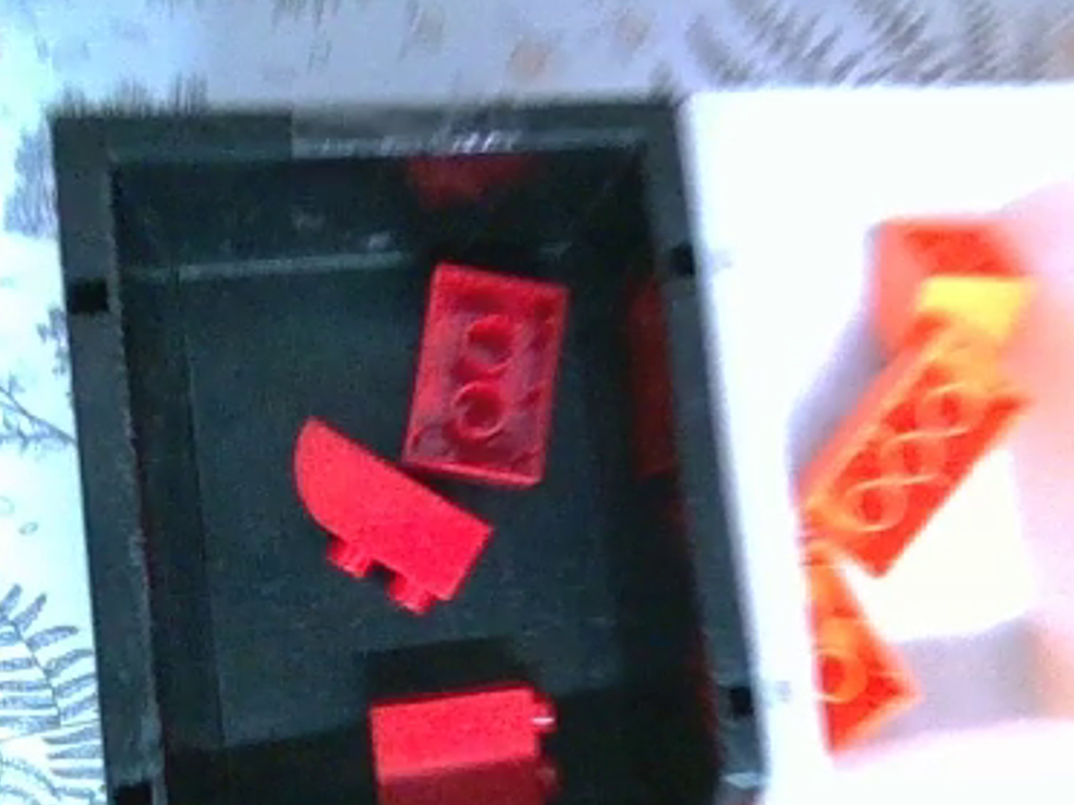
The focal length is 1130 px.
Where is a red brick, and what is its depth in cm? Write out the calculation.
Pixel: (483, 370)
Edges: (471, 481), (501, 276)
Span in pixels = sqrt((501 - 471)^2 + (481 - 276)^2) = 207 px
Real span: about 5.0 cm
Distance = focal length * real span / span in pixels = 1130 * 5.0 / 207 = 27.3 cm
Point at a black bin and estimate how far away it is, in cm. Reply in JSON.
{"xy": [99, 491], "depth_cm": 19.7}
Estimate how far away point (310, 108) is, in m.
0.211
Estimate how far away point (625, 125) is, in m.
0.226
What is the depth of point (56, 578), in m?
0.265
